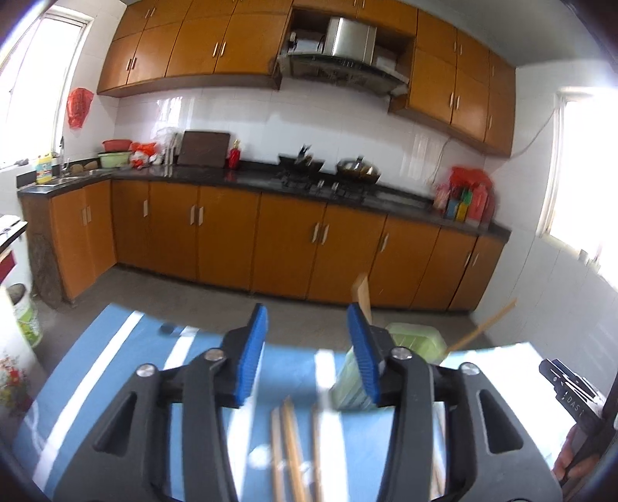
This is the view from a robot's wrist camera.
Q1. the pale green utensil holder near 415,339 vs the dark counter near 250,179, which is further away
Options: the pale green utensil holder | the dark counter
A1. the dark counter

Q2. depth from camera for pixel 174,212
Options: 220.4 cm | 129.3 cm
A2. 129.3 cm

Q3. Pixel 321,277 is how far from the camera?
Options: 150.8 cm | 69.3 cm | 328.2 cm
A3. 150.8 cm

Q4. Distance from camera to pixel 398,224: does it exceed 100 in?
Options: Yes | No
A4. No

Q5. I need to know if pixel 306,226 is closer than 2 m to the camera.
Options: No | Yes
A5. Yes

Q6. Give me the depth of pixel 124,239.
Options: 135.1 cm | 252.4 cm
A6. 135.1 cm

